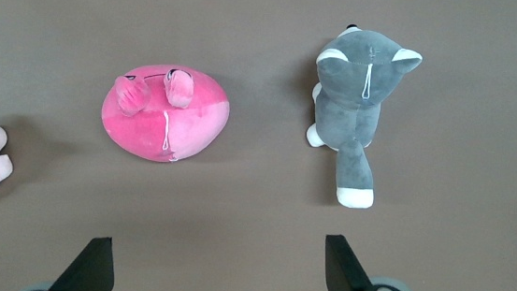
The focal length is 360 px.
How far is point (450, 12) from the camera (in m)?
0.638
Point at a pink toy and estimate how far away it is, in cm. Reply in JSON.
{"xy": [165, 111], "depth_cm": 48.1}
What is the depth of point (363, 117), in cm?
53.7
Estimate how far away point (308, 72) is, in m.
0.637
